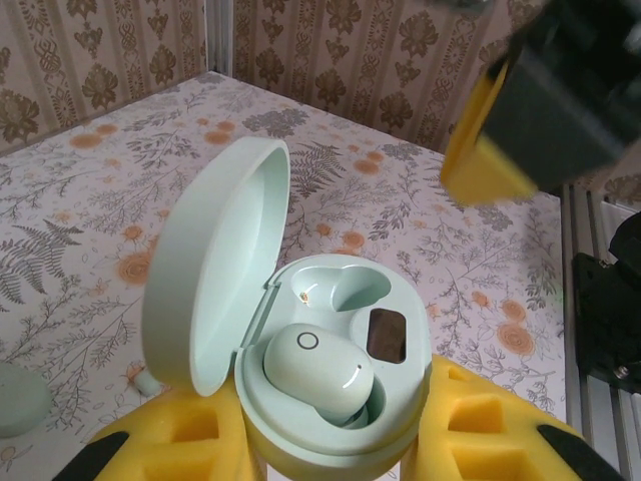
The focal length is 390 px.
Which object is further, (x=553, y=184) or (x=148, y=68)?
(x=148, y=68)

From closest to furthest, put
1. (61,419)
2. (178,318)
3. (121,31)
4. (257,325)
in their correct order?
(178,318), (257,325), (61,419), (121,31)

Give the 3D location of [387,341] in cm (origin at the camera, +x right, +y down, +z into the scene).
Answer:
(1.4, 2.3, 8.8)

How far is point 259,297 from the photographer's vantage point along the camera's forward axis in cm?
9.8

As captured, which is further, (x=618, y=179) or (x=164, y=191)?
(x=618, y=179)

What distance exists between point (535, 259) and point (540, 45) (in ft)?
1.410

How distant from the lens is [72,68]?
0.572m

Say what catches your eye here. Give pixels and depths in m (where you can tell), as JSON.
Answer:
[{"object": "lid", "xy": [215, 261]}, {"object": "charging case", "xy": [406, 396], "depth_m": 0.077}]

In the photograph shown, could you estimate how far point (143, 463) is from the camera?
0.056 meters

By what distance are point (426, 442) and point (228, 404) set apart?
3.4 centimetres

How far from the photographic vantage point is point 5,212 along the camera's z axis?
0.425 metres

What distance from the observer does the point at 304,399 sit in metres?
0.072

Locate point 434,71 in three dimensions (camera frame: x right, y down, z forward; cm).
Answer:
(19.3, -29.7, 67.9)

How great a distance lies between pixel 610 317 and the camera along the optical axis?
432mm

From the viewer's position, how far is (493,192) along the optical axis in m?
0.176

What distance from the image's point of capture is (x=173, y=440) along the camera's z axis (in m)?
0.067

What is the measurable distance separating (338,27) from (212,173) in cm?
74.1

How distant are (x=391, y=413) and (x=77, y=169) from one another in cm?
55.3
